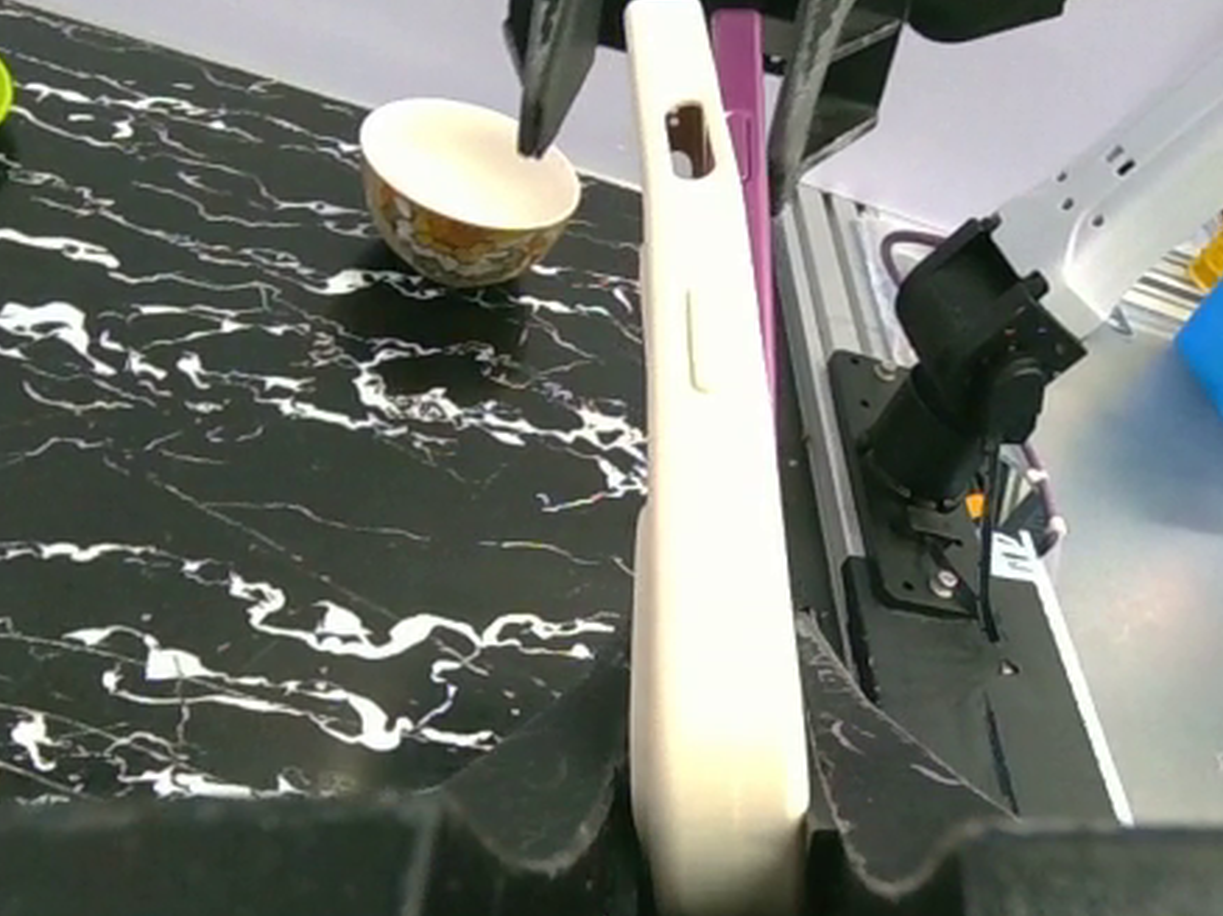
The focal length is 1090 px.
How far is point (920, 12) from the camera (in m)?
0.35
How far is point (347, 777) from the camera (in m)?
0.39
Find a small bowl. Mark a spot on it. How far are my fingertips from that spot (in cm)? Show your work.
Where the fingertips would meet: at (732, 640), depth: about 14.9 cm
Small bowl: at (478, 235), depth: about 54.5 cm
Forward = object depth - fingertip depth = 54.5 - 14.9 = 39.6 cm
Right of the fingertips: about -13.2 cm
Down from the fingertips: about -15.1 cm
Distance = sqrt(forward^2 + right^2 + down^2) = sqrt(39.6^2 + (-13.2)^2 + (-15.1)^2) = 44.4 cm
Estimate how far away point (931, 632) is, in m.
0.55
